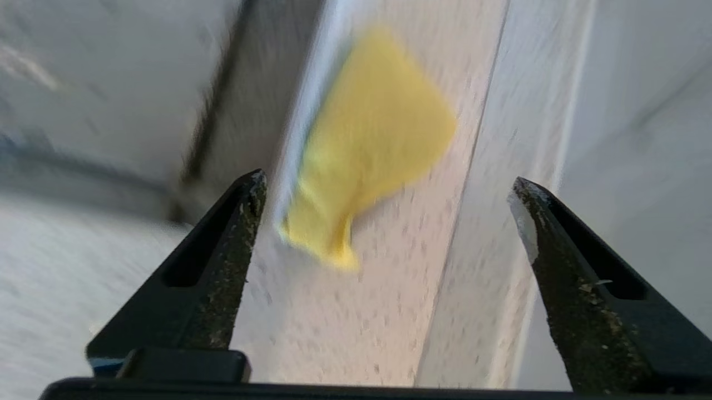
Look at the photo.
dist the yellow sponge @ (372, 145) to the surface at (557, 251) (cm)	7.4
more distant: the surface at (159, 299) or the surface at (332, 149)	surface at (332, 149)
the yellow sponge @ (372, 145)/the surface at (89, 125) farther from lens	surface at (89, 125)
